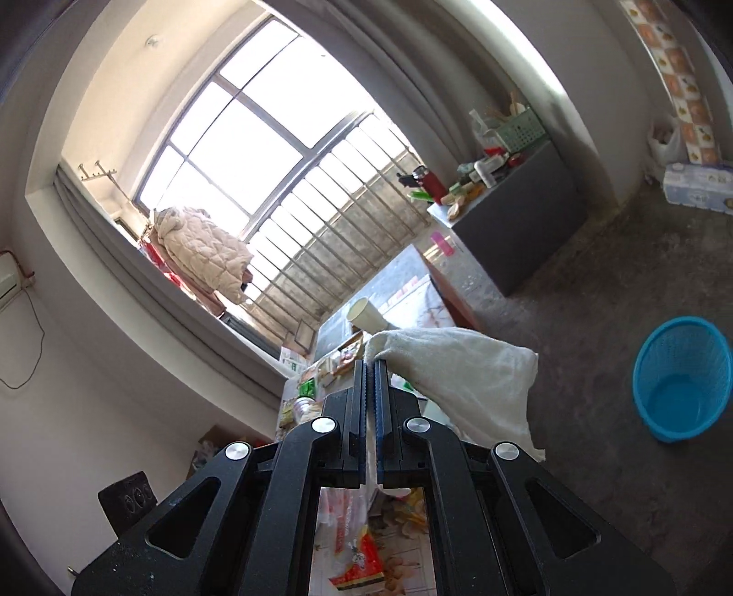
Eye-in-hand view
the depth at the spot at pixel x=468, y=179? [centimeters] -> 99.9 cm.
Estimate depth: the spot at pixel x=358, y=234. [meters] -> Roughly 2.289 m.
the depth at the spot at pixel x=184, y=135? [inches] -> Approximately 70.1 in.
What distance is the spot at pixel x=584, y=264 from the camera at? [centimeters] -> Maybe 83.6 cm.
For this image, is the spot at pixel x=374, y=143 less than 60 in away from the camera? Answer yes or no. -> no
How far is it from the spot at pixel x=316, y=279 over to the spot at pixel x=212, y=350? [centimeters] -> 125.6 cm
